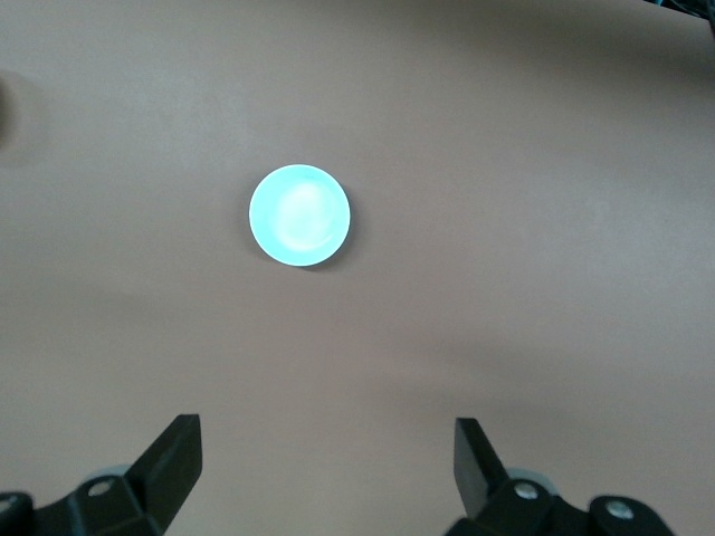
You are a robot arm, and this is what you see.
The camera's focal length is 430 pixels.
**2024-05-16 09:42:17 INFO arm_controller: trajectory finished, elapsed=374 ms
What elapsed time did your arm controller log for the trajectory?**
374 ms

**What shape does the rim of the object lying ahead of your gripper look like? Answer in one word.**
Circle

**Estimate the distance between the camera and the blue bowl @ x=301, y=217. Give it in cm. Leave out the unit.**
55

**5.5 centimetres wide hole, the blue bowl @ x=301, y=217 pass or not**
No

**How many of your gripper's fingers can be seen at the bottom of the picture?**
Two fingers

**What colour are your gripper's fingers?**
Black

